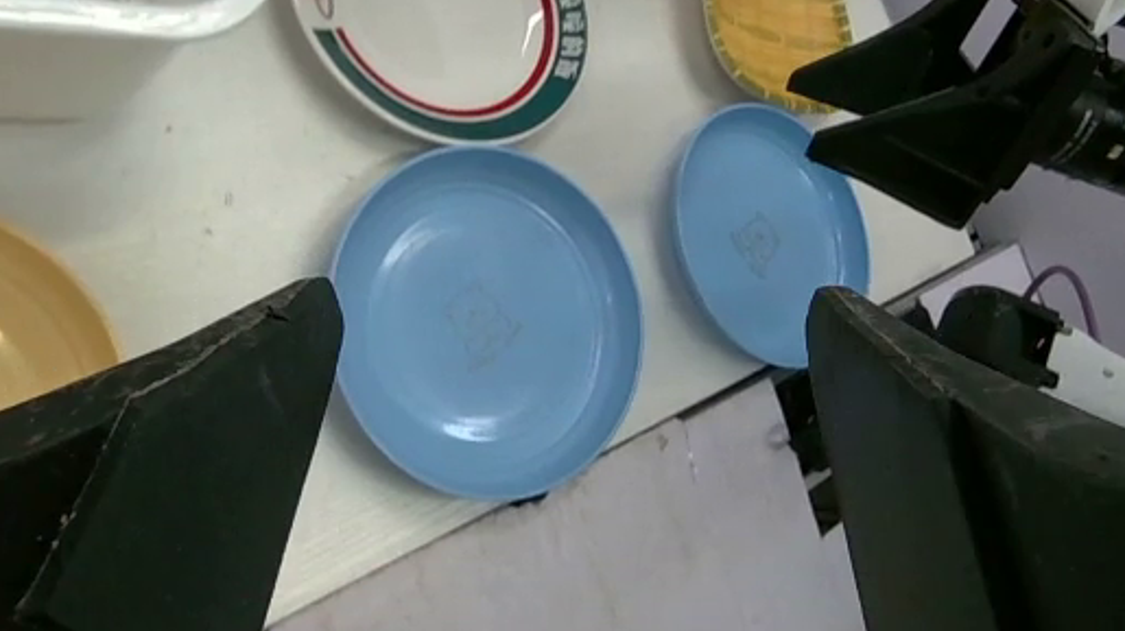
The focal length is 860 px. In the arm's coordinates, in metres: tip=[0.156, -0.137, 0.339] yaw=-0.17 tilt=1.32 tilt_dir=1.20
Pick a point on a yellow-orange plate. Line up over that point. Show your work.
Yellow-orange plate: at (12, 328)
Where the gripper would land: (173, 441)
Offset right in the image ≈ -0.073 m
Offset up in the image ≈ 0.042 m
Image right, in the arm's axes = (cos(yaw), sin(yaw)) = (cos(-0.17), sin(-0.17)) = (0.986, -0.169)
Image up, in the arm's axes = (-sin(yaw), cos(yaw)) = (0.169, 0.986)
Move = offset right * image right + offset up * image up = -0.073 * (0.986, -0.169) + 0.042 * (0.169, 0.986) = (-0.065, 0.054) m
New position = tip + move = (0.156, -0.137) + (-0.065, 0.054) = (0.091, -0.083) m
Distance to move = sqrt((-0.065)^2 + 0.054^2) = 0.085 m
Lined up to begin with (within 0.02 m)? 0.085 >= 0.02, so no
